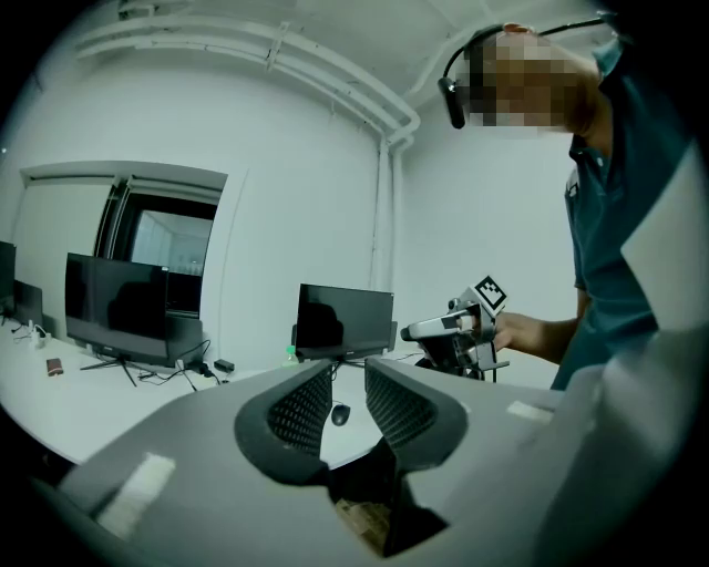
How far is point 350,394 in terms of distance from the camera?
25.29 inches

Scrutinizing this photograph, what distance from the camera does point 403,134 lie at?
3.997ft

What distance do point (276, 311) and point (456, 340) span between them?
2.847 ft

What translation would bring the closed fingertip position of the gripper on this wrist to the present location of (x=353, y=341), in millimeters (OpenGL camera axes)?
(0, -280, -788)

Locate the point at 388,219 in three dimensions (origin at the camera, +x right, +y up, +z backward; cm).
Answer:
(30.8, 53.6, -137.6)

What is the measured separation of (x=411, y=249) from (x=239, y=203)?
1.223 meters

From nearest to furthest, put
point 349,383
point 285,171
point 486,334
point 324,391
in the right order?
point 324,391, point 486,334, point 349,383, point 285,171

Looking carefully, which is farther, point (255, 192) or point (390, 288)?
point (390, 288)

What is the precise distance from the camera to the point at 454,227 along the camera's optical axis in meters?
1.035

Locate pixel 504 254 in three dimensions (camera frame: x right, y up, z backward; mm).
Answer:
(891, 163, -775)

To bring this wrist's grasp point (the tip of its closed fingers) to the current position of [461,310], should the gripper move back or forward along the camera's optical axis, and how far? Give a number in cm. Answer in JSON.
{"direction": "forward", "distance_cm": 12.9}

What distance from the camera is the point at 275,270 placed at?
2.875ft

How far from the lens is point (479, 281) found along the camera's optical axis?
254 mm

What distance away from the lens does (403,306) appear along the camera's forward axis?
128.3 centimetres

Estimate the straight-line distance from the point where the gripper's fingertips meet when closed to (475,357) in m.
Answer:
0.231

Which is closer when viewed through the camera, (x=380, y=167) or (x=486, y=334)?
(x=486, y=334)

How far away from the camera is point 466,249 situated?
96.3 cm

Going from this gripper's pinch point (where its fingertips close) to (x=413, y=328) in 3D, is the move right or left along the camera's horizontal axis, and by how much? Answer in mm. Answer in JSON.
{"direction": "right", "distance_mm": 85}

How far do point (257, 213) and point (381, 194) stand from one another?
991mm

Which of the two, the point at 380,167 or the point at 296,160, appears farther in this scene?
the point at 380,167

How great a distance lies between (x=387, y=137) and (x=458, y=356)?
1.897 m

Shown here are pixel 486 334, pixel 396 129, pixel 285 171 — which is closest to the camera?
pixel 486 334

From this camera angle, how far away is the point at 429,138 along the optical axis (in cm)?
121.6

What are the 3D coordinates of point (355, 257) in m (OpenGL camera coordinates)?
(0.018, 0.177, -1.202)

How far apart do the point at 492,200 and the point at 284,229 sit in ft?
4.332

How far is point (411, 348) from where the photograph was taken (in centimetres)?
122.2

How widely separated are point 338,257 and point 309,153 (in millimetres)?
786
